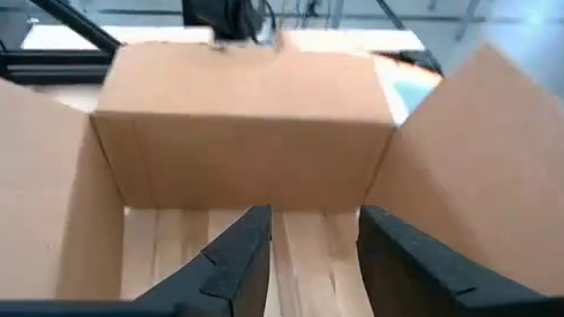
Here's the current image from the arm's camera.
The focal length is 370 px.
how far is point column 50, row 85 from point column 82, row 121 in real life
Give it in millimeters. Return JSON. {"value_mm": 330}
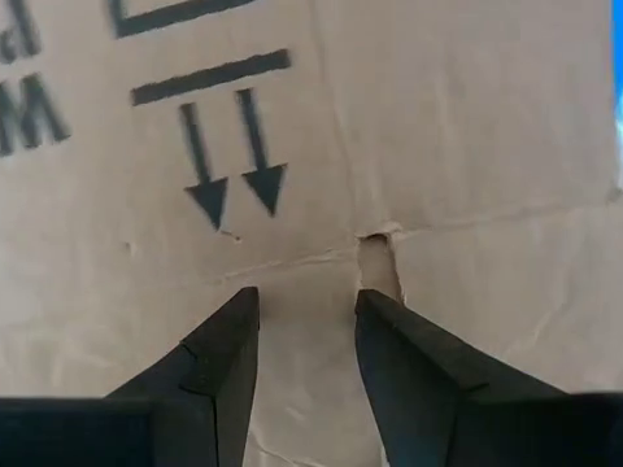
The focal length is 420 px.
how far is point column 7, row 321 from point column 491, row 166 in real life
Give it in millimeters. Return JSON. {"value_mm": 139}
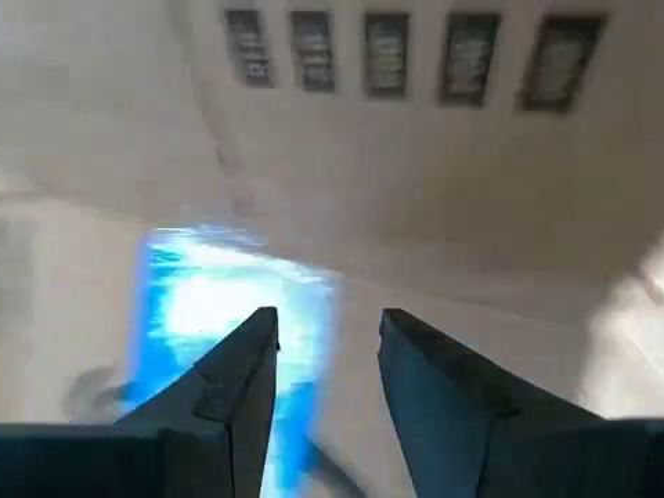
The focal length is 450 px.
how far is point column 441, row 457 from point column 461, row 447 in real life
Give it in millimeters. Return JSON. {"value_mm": 8}
